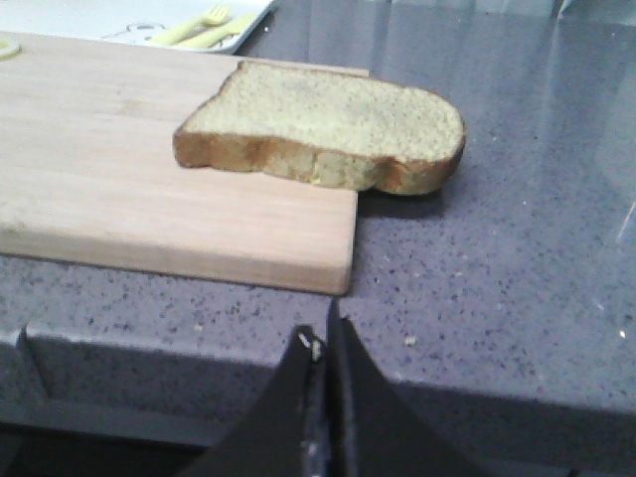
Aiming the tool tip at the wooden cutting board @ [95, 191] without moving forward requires 10.4 centimeters to the left and 0.7 centimeters up.
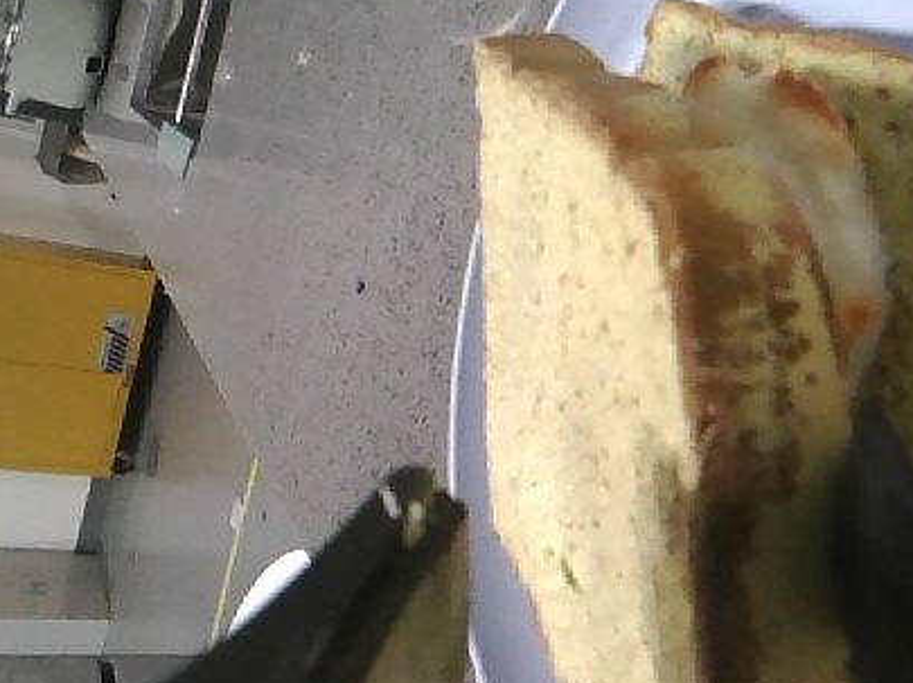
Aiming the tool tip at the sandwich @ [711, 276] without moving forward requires 0.6 centimeters to the right and 3.0 centimeters up.
